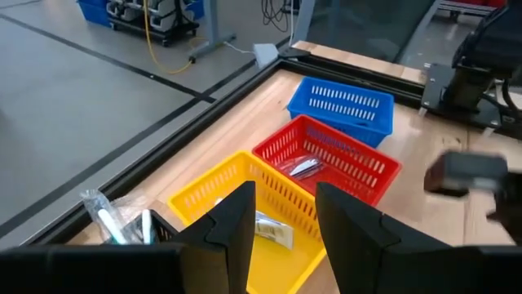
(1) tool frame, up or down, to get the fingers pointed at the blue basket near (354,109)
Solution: down
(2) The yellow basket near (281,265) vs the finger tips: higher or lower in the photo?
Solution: lower
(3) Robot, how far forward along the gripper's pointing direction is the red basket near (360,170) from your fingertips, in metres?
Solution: ~0.23 metres
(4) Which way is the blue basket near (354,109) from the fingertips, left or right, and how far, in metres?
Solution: 0.15 metres to the right
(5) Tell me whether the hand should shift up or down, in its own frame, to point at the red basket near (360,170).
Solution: down
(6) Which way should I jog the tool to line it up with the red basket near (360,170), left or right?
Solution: right
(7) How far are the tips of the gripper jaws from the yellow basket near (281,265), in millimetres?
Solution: ~198 millimetres
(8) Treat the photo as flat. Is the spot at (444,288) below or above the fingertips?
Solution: below
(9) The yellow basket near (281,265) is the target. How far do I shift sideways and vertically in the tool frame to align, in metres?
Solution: 0.01 metres to the right, 0.15 metres down
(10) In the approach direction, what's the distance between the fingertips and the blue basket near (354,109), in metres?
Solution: ~0.37 metres
